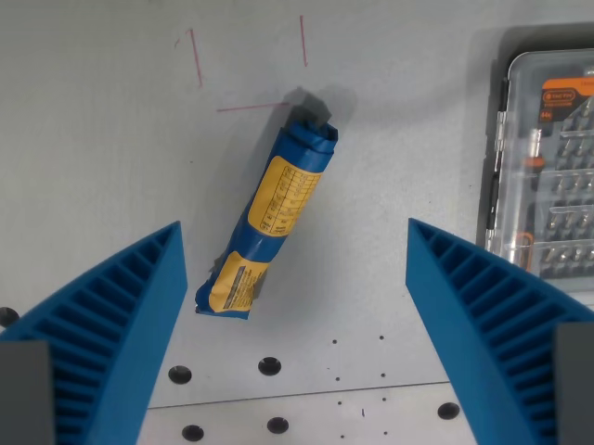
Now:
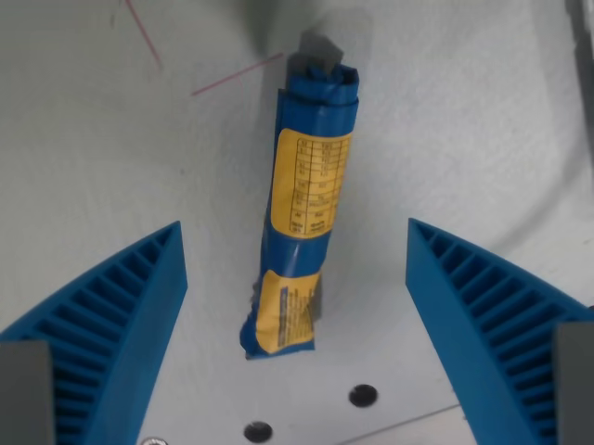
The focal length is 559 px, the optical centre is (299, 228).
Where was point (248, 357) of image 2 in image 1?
[197, 311]
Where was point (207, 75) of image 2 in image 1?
[232, 101]
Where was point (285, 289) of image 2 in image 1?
[243, 268]
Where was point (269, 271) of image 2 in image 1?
[235, 251]
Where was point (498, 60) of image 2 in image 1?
[432, 152]
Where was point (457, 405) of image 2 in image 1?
[335, 391]
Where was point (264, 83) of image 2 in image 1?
[271, 119]
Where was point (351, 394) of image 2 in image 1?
[260, 363]
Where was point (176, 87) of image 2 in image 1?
[207, 102]
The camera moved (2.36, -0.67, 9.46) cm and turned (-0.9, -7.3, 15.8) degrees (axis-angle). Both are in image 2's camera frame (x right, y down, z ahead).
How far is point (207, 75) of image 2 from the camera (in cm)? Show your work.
Same point in image 1: (232, 101)
Lens distortion: small
Without the rotation = (232, 101) rotated by (0.9, 7.3, -15.8) degrees = (270, 106)
Parallax in x = 270 − 207 = 63 px
Pixels from centre = 270 − 299 = -29 px
Depth = (focal length × move right − pixels from centre × move ahead) ÷ parallax = (559 × 2.36 − (-29) × 9.46) ÷ 63 = (1319.24 − (-274.34)) ÷ 63 = 1593.58 ÷ 63 = 25.3 cm
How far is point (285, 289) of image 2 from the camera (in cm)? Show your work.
Same point in image 1: (243, 268)
Lens distortion: small
Without the rotation = (243, 268) rotated by (0.9, 7.3, -15.8) degrees = (325, 263)
Parallax in x = 325 − 285 = 40 px
Pixels from centre = 325 − 299 = 26 px
Depth = (focal length × move right − pixels from centre × move ahead) ÷ parallax = (559 × 2.36 − 26 × 9.46) ÷ 40 = (1319.24 − 245.96) ÷ 40 = 1073.28 ÷ 40 = 26.8 cm
